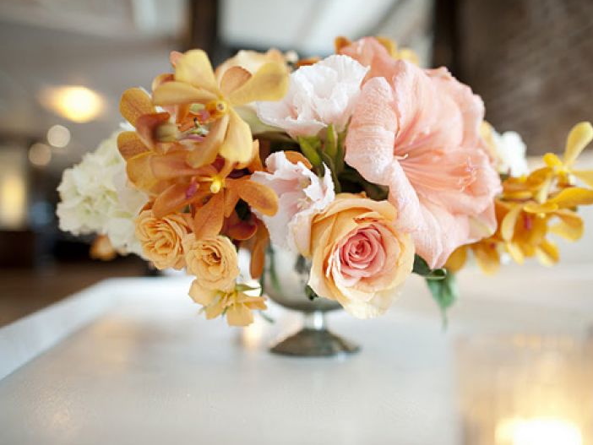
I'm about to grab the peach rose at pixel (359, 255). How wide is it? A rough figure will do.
about 0.08 m

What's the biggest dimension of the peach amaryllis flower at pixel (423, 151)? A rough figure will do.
about 0.15 m

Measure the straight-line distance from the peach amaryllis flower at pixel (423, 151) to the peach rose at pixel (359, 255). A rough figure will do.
about 0.09 m

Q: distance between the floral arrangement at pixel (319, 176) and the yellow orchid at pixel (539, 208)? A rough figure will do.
about 0.16 m

